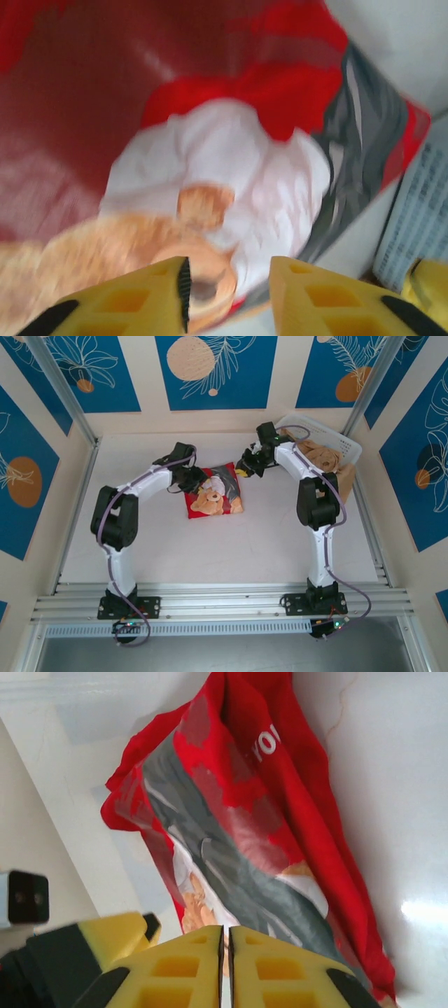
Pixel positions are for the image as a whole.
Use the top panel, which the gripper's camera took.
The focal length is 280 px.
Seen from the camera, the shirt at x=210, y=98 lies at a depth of thirteen centimetres.
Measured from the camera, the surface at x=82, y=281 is twelve centimetres away.
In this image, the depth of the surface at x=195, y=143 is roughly twelve centimetres.
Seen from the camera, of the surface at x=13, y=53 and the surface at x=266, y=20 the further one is the surface at x=266, y=20.
